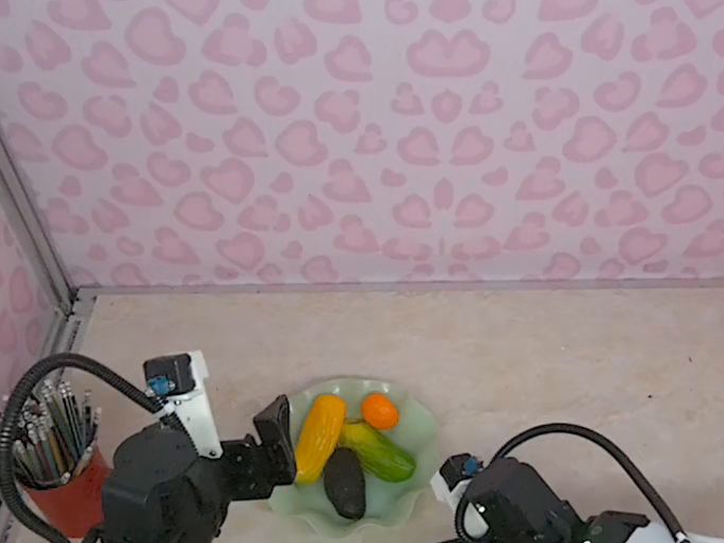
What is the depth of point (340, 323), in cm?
119.4
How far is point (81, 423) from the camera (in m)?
0.921
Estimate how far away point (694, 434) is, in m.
1.069
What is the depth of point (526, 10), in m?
0.945
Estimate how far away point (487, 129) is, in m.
1.065
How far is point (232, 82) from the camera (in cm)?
101.1
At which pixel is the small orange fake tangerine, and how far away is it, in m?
(380, 411), 1.009 m
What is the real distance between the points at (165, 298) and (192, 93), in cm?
34.0
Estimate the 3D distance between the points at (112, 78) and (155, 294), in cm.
35.4
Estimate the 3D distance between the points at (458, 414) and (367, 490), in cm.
17.5
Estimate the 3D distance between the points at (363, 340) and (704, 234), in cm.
54.0
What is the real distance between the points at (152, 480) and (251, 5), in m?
0.637
